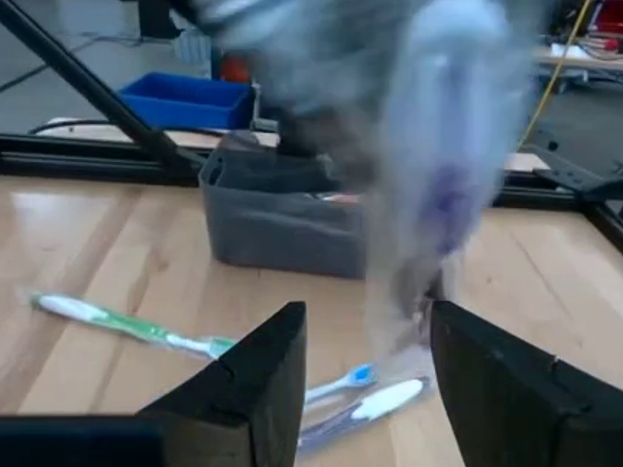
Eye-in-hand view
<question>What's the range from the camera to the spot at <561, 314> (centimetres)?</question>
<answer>Approx. 41.1 centimetres.</answer>
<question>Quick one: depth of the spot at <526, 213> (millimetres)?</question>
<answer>Approx. 567 millimetres.</answer>
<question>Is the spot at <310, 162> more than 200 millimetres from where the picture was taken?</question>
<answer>Yes.</answer>
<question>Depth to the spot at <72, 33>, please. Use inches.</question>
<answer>Approx. 167.9 inches.</answer>
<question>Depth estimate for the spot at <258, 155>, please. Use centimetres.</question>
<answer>Approx. 51.8 centimetres.</answer>
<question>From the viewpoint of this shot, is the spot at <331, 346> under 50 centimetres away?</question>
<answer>Yes.</answer>
